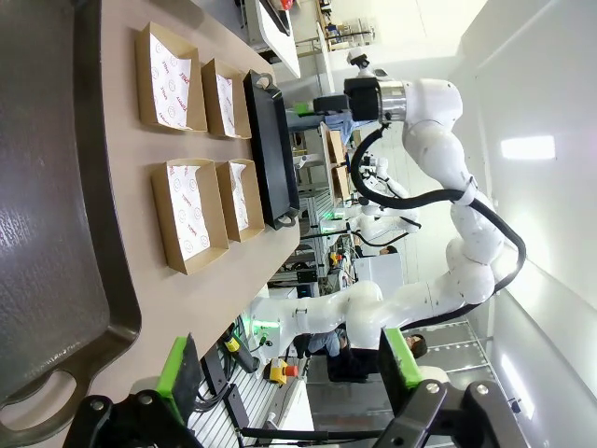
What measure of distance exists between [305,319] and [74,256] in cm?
78.4

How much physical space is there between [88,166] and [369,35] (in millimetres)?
4521

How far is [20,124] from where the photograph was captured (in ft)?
0.661

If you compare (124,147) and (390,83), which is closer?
(124,147)

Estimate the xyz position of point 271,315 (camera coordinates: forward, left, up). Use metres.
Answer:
(0.989, 0.078, -0.261)

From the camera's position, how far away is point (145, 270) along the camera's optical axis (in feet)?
1.201

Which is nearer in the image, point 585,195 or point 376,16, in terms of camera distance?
point 585,195

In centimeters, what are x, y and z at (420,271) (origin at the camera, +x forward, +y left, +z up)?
(424.8, -161.5, -56.1)

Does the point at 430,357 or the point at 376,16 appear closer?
the point at 376,16

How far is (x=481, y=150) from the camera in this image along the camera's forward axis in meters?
3.683

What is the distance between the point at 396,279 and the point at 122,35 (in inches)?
104.33

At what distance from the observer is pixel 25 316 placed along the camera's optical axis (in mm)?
196

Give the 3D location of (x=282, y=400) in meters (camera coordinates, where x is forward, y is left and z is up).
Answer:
(1.108, 0.057, -0.619)

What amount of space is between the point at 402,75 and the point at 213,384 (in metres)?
4.397

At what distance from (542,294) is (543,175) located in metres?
1.069

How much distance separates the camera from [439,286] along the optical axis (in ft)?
2.715

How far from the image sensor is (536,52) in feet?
6.695

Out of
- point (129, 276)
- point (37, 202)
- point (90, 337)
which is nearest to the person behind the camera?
point (37, 202)

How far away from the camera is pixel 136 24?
36.0cm

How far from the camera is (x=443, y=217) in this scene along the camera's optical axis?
13.355 feet

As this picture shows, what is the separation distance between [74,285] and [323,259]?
234.0 cm

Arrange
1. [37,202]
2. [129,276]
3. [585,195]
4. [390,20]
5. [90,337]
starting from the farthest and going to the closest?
[390,20] > [585,195] > [129,276] > [90,337] > [37,202]

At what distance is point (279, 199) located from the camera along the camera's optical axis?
911 mm
